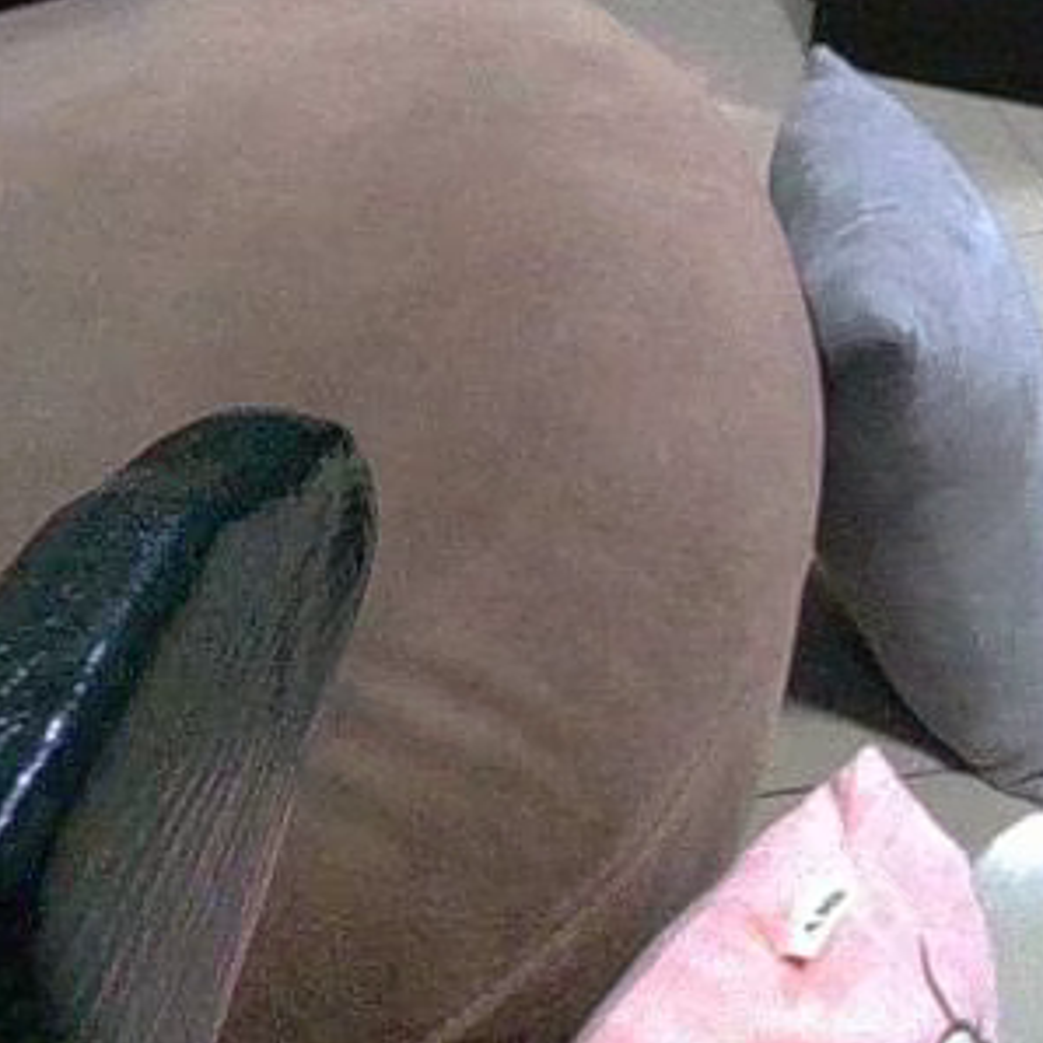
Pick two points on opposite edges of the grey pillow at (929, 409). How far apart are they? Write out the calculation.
Real span ~ 40.0 cm
Edges: (890, 97), (975, 768)
Span in the image = sqrt((975 - 890)**2 + (768 - 97)**2) = 676 px
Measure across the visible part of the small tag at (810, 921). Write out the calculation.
Real span ~ 3.1 cm
Edges: (787, 959), (840, 876)
Span in the image = sqrt((840 - 787)**2 + (959 - 876)**2) = 98 px
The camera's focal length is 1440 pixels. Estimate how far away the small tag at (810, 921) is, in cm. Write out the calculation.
Depth = focal length * real span / span in the image = 1440 * 3.1 / 98 = 45.6 cm
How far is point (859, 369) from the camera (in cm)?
66.6
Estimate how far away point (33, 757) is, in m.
0.06
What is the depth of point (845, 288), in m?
0.67
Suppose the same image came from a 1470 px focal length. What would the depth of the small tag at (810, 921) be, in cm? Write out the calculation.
Depth = focal length * real span / span in the image = 1470 * 3.1 / 98 = 46.5 cm
